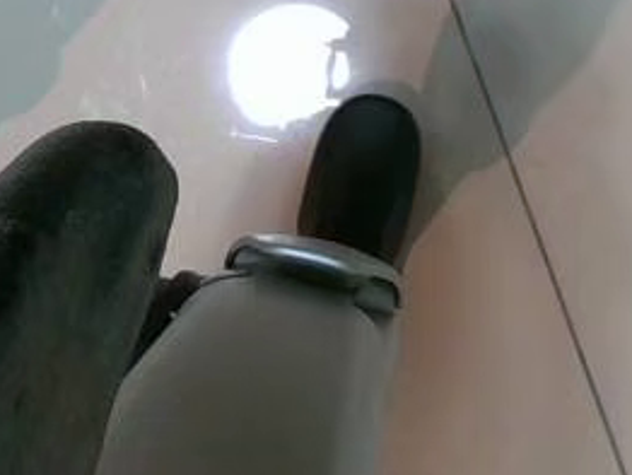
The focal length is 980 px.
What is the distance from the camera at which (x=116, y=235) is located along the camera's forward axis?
0.090 metres

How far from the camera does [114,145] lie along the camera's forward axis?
96mm

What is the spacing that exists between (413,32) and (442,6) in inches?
1.00

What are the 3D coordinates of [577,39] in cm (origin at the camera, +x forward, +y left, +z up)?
(59.7, -16.8, 12.7)

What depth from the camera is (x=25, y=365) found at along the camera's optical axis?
7.0cm

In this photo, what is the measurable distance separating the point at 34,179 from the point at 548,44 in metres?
0.556

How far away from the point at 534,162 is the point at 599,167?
4.2cm

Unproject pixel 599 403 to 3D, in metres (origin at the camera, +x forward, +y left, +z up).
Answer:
(0.653, -0.191, -0.112)

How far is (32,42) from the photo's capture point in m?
0.627

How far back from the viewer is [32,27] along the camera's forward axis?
62.4cm

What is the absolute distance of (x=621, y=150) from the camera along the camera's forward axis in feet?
1.993

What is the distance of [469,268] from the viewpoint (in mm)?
649

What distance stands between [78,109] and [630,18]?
0.368 m

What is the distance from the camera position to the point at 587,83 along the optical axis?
60.2 centimetres

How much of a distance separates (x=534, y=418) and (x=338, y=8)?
0.307 meters

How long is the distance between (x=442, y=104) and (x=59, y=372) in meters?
0.567

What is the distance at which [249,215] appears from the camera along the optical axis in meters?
0.658

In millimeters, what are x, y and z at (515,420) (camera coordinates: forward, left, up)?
(663, -135, -124)
